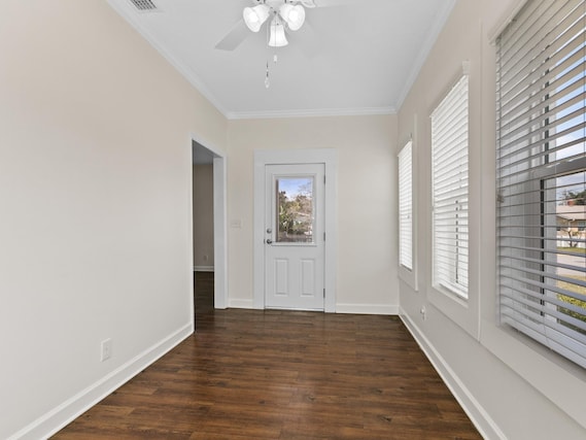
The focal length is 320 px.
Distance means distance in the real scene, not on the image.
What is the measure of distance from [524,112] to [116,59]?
2460mm

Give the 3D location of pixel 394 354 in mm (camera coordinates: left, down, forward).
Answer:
(-893, 1178, 2766)

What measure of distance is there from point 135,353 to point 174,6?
2523 millimetres

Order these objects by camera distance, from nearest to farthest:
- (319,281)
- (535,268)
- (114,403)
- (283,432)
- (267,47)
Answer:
(535,268)
(283,432)
(114,403)
(267,47)
(319,281)

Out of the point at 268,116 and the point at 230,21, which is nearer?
the point at 230,21

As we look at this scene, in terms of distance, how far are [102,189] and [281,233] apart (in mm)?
2425

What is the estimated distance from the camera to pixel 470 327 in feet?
5.91

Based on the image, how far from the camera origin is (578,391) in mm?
1017

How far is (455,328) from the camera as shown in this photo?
2109 millimetres

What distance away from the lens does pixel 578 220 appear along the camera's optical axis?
1.08 m

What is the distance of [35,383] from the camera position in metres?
1.69

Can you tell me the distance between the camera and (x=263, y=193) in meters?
4.25

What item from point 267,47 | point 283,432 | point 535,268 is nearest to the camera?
point 535,268

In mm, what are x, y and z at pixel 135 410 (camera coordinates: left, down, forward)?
(963, 1169, 2009)

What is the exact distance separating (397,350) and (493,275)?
158 centimetres

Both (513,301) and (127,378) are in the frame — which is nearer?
(513,301)

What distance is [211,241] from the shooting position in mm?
7573

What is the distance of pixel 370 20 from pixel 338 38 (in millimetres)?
301

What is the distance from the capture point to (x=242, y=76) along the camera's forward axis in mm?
3260

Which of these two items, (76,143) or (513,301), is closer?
(513,301)

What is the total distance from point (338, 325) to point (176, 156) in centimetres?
246

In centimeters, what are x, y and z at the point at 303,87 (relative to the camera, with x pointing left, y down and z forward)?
(-11, -143, 345)

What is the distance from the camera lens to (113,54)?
7.28ft
